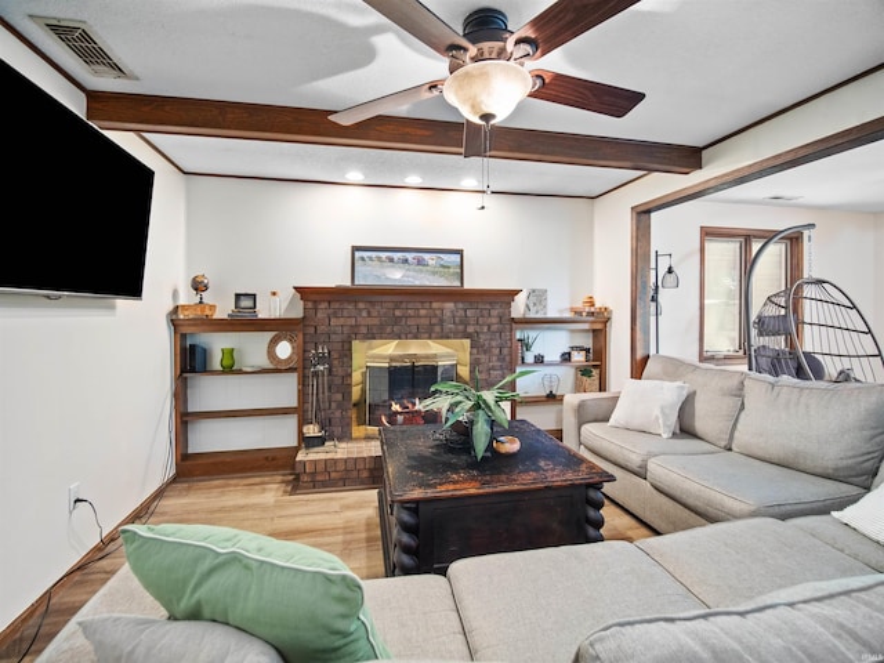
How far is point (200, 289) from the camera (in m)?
3.523
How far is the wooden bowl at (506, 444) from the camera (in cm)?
230.5
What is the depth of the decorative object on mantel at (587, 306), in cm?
432.2
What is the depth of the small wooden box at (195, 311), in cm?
346.3
